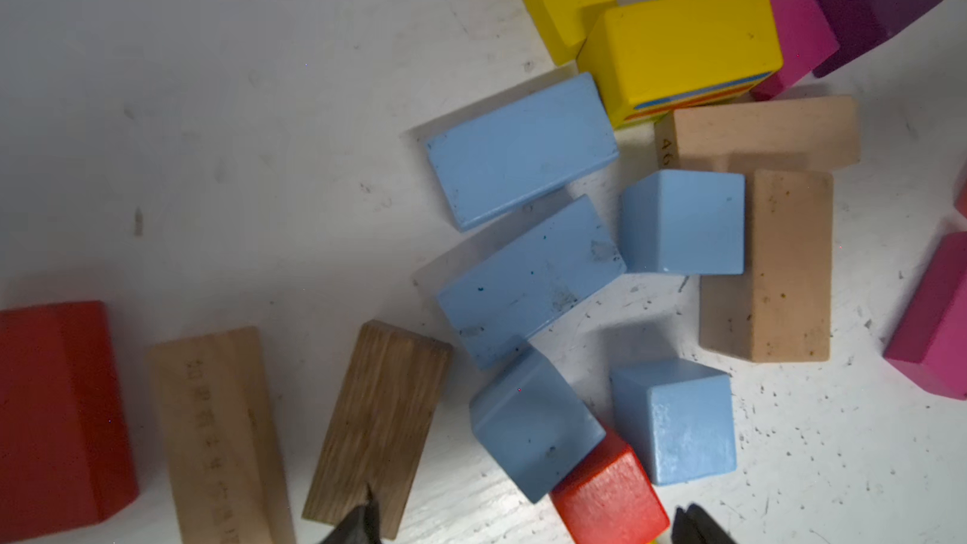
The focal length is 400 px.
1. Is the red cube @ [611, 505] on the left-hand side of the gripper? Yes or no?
No
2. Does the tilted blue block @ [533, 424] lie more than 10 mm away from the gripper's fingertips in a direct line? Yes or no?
Yes
